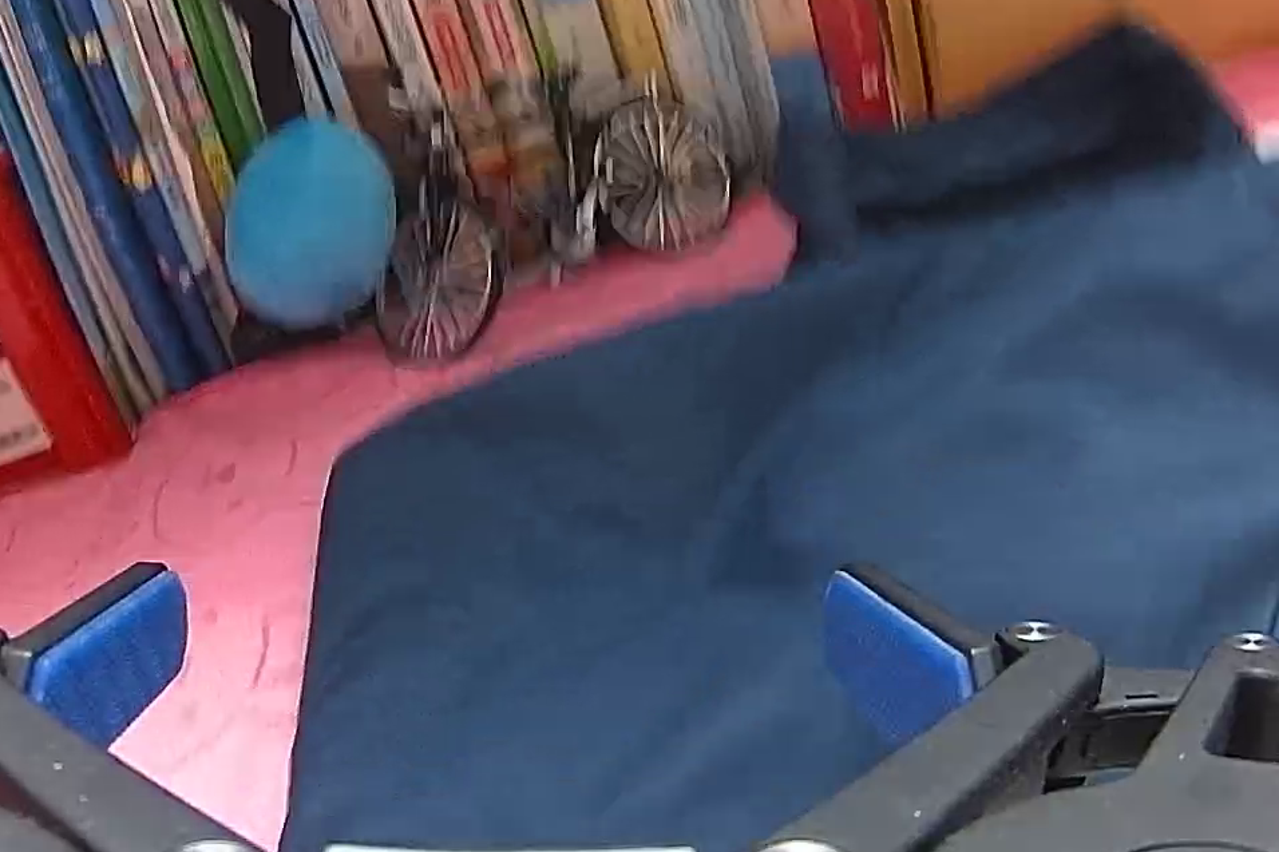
- If every pixel's x is replaced by image width minus x, does the blue plush ball then sit to the right or left of the model bicycle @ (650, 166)?
= right
- From the camera's view, the blue plush ball is not on which side of the model bicycle: left or right?
= right
